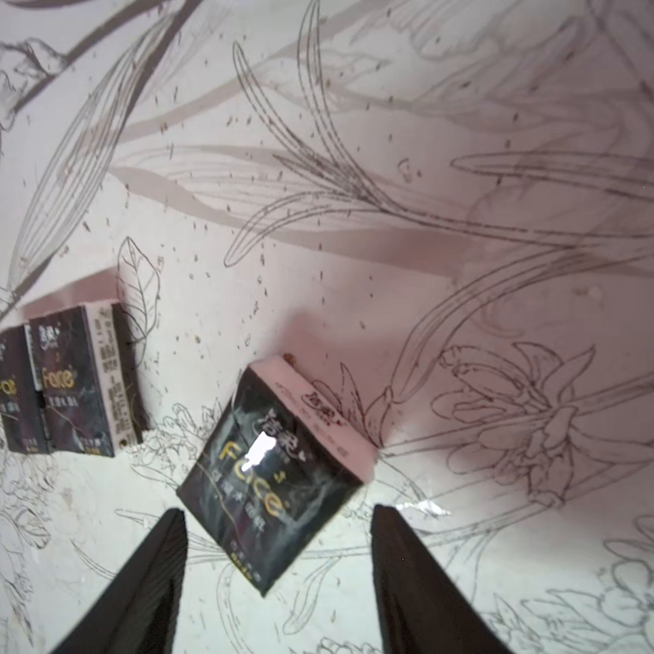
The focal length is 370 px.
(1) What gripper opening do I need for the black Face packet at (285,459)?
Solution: I'd put it at 58 millimeters.
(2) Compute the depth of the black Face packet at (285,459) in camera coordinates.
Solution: Estimated at 110 millimeters.
